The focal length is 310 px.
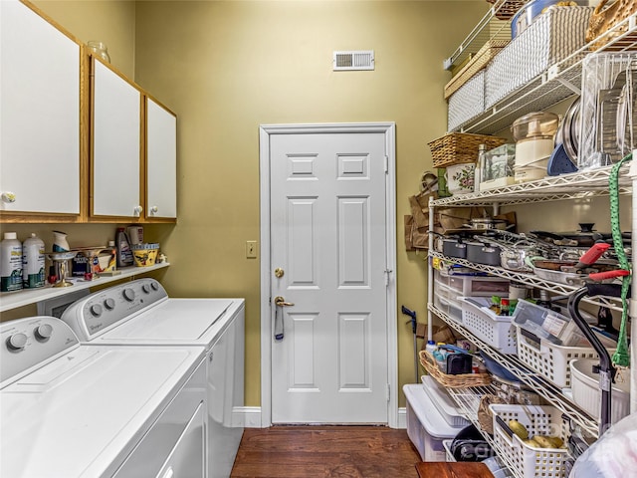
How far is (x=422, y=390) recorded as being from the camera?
2.02m

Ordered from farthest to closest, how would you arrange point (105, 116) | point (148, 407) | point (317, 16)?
point (317, 16) > point (105, 116) > point (148, 407)

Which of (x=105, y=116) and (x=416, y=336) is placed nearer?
(x=105, y=116)

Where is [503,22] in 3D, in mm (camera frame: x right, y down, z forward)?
(1191, -1397, 2029)

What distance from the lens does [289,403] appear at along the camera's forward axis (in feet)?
7.30

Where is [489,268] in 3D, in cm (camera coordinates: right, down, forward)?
(75, 13, 138)

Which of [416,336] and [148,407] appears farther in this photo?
[416,336]

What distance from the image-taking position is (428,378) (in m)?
2.01

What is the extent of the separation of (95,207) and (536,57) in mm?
1968

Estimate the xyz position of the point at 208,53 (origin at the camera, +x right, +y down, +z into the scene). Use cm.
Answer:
(-78, -131, 222)

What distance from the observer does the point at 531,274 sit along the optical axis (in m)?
1.16

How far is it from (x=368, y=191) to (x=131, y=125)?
1473mm

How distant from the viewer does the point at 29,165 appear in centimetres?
110

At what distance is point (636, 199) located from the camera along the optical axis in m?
0.74

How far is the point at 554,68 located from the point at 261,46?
1801 mm

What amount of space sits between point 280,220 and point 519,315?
1.51 metres

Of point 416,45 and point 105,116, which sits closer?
point 105,116

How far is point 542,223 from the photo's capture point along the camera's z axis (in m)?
1.62

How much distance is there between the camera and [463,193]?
5.88ft

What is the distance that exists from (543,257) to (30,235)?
2135mm

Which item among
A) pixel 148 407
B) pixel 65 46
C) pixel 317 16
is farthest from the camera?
pixel 317 16

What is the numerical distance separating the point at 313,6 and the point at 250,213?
150 centimetres

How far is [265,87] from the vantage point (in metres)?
2.21
